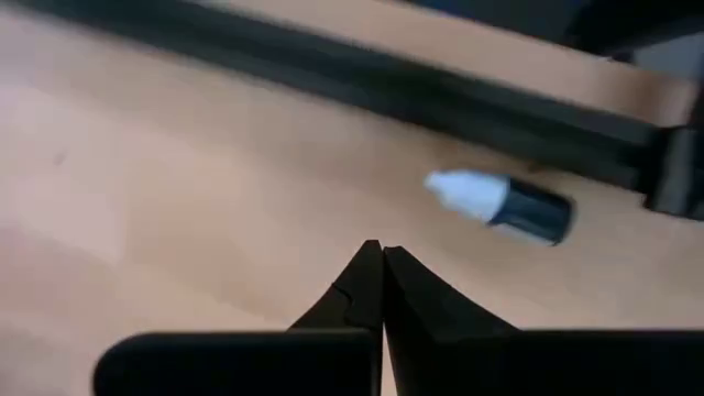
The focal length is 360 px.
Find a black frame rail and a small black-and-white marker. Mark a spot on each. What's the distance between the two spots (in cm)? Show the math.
Black frame rail: at (441, 94), depth ≈ 11.6 cm
Small black-and-white marker: at (501, 206), depth ≈ 11.9 cm
Difference across the image ≈ 4.2 cm
Depth difference = 11.9 - 11.6 = 0.3 cm
Straight-line distance = √(difference across the image² + depth difference²) = √(4.2² + 0.3²) = 4.2 cm
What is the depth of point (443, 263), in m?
0.14
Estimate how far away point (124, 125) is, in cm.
15.2
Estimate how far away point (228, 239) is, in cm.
15.8
